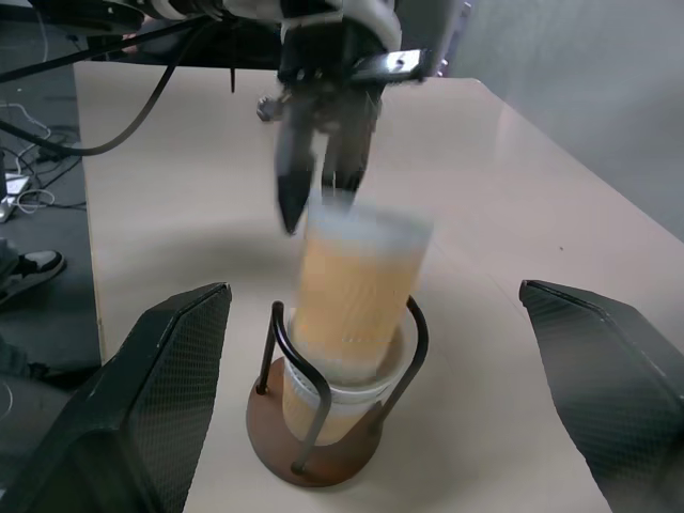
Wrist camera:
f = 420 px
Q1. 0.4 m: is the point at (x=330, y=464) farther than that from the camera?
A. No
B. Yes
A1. A. No

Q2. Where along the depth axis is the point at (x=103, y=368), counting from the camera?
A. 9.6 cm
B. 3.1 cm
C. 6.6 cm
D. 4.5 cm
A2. C. 6.6 cm

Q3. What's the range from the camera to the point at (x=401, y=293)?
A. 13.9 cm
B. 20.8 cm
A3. B. 20.8 cm

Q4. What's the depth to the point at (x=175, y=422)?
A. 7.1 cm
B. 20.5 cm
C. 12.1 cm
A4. A. 7.1 cm

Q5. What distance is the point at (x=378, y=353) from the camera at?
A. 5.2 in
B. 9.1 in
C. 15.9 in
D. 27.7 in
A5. B. 9.1 in

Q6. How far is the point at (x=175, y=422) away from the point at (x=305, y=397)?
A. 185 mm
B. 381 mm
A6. A. 185 mm

